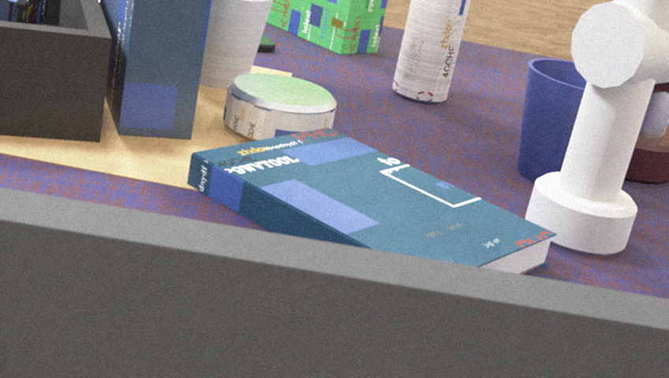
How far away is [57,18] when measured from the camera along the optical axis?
944 mm

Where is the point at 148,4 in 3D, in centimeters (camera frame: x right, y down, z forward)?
(-12.7, -12.6, 69.3)

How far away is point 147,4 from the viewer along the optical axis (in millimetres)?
692

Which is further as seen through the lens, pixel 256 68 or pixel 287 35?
pixel 287 35

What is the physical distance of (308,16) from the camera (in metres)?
1.09

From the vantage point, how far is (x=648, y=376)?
0.935 feet

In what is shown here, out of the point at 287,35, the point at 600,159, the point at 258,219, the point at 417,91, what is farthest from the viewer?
the point at 287,35

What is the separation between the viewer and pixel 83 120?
2.281 ft

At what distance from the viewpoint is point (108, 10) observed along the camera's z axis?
80.3 centimetres

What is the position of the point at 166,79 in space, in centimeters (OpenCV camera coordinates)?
(-11.9, -7.7, 71.8)

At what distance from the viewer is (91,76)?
2.245 feet

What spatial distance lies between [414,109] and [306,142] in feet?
0.78

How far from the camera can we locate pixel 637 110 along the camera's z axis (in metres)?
0.66

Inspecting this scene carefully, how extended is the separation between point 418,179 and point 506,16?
3.08 meters

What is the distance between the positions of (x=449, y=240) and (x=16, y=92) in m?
0.30

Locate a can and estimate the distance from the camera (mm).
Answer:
[276,106], 748 mm

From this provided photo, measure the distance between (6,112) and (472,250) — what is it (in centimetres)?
32.2

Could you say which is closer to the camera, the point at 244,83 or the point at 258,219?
the point at 258,219
